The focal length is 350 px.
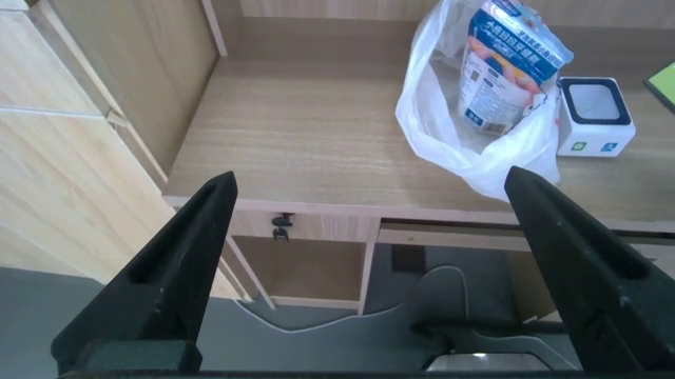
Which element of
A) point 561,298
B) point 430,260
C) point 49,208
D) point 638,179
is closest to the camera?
point 561,298

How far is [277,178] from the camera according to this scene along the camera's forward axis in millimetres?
505

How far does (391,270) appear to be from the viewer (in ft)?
3.867

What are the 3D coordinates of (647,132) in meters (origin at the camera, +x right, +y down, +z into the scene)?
(0.502, -0.108, 0.566)

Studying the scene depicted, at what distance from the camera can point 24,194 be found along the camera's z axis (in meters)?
0.620

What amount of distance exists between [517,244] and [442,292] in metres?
0.598

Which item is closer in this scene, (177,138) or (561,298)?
(561,298)

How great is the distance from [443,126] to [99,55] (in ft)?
1.511

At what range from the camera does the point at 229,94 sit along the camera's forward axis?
60.6cm

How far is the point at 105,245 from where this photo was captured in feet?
2.612

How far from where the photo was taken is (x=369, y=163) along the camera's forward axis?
1.709 ft

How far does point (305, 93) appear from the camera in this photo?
610mm

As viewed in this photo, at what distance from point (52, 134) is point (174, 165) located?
155 millimetres

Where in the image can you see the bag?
[463, 142]

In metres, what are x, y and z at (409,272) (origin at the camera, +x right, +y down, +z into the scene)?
(0.240, 0.253, 1.176)

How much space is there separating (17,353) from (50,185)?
85.4 cm

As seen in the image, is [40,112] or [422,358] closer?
[40,112]

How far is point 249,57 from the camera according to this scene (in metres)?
0.666
